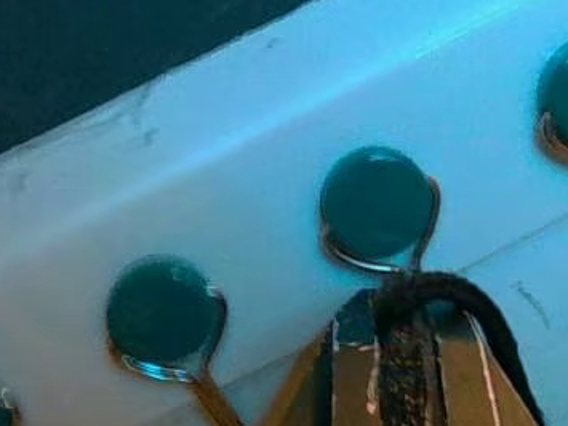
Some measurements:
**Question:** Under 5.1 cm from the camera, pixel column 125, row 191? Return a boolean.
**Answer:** false

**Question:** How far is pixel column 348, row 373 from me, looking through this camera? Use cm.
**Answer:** 8.1 cm

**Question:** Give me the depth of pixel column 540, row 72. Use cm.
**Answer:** 11.7 cm

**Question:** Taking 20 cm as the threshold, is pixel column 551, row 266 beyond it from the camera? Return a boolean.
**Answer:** false

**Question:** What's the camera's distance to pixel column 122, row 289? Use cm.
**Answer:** 12.2 cm

